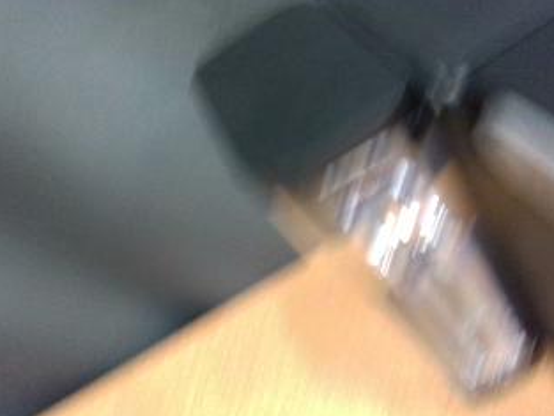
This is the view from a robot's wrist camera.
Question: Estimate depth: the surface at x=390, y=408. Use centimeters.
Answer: 43.2cm.

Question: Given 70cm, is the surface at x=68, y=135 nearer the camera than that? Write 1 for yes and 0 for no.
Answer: 1

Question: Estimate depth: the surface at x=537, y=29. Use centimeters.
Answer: 17.4cm.

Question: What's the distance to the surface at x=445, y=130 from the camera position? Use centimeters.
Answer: 20.9cm.

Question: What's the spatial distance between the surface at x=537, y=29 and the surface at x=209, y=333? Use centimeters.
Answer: 46.2cm.

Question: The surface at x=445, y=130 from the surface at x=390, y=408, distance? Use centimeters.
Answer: 29.3cm.

